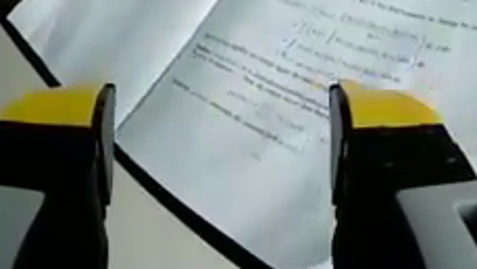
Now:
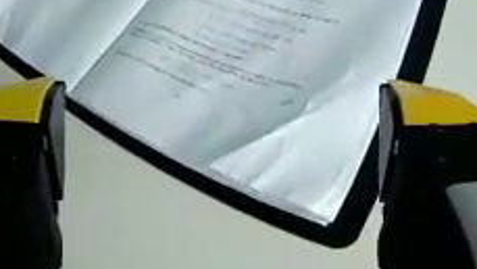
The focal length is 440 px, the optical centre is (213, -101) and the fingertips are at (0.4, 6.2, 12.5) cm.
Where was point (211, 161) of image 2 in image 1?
[305, 265]
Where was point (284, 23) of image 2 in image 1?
[414, 37]
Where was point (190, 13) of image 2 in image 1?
[274, 22]
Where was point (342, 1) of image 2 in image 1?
out of view
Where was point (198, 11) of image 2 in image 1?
[286, 19]
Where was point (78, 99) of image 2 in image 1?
[125, 146]
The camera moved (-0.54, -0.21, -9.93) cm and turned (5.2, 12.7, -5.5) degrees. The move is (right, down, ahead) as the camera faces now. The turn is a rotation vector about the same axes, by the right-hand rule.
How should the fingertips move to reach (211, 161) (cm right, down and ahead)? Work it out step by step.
In image 1: (305, 265)
Lens distortion: too large to triangulate
Depth by eye ≈ 19.7 cm
Right of the camera ≈ -0.1 cm
Down from the camera ≈ 13.4 cm
From the fingertips = (right, down, depth) − fingertips = (-0.1, 13.4, 19.7) − (0.4, 6.2, 12.5) = (-0.5, 7.2, 7.2) cm
Is that point where the fingertips would close? no
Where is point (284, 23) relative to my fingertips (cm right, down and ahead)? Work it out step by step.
In image 1: (414, 37)
Lens distortion: too large to triangulate
Depth by eye ≈ 26.4 cm
Right of the camera ≈ 4.4 cm
Down from the camera ≈ 7.8 cm
From the fingertips = (right, down, depth) − fingertips = (4.4, 7.8, 26.4) − (0.4, 6.2, 12.5) = (4.0, 1.6, 13.9) cm
Is that point where the fingertips would close? no
